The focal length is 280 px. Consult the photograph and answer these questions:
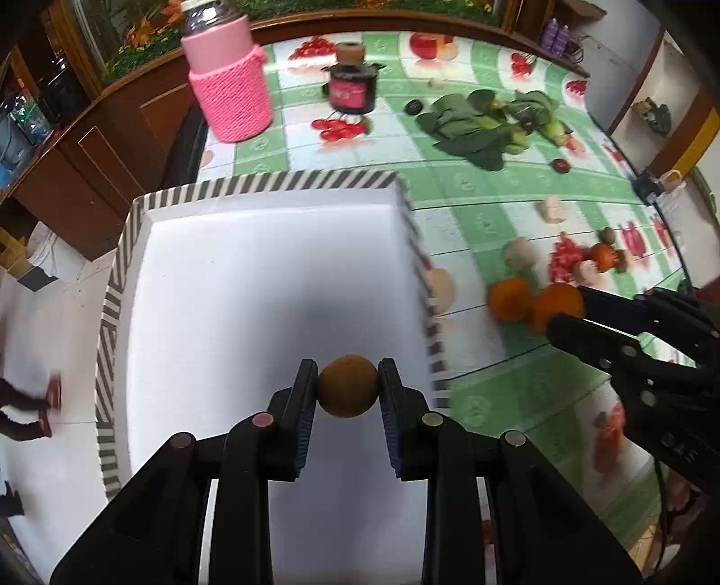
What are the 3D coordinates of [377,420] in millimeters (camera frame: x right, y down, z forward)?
(20, 79, 162)

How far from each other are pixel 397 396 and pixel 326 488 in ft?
0.35

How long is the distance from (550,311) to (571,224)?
20.3 centimetres

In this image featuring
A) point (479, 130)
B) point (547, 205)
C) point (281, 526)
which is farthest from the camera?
point (479, 130)

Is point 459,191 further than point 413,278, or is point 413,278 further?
point 459,191

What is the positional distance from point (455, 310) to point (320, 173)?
0.465 feet

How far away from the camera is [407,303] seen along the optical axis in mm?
191

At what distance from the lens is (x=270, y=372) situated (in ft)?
0.56

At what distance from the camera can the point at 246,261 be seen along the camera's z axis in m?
0.20

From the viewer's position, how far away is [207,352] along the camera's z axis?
6.71 inches

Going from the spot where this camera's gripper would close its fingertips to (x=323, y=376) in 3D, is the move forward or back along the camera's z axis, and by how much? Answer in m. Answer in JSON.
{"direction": "back", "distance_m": 0.022}

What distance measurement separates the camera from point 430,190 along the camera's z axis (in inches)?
9.21

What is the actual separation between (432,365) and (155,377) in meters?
0.19

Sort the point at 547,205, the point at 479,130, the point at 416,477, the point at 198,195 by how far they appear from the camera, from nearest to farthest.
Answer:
the point at 416,477 → the point at 198,195 → the point at 547,205 → the point at 479,130

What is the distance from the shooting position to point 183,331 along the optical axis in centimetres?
17.4

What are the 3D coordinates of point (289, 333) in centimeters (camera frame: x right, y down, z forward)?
(-3.8, 2.5, 18.0)

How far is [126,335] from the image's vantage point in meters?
0.16

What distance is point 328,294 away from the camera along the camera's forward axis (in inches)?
7.53

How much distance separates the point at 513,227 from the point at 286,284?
20.9 centimetres

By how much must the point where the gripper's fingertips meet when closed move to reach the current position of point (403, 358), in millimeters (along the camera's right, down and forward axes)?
(38, 7, 47)

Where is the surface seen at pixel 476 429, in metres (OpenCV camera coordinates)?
(0.091, 0.094, 0.162)

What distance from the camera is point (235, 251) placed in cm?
19.9

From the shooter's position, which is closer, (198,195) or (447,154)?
(198,195)

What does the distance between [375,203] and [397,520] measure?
0.24 m

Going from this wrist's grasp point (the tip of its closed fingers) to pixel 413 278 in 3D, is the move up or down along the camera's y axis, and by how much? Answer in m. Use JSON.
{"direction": "up", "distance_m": 0.046}

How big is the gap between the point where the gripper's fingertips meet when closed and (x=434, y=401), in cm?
6.6

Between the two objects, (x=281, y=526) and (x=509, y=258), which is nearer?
(x=281, y=526)
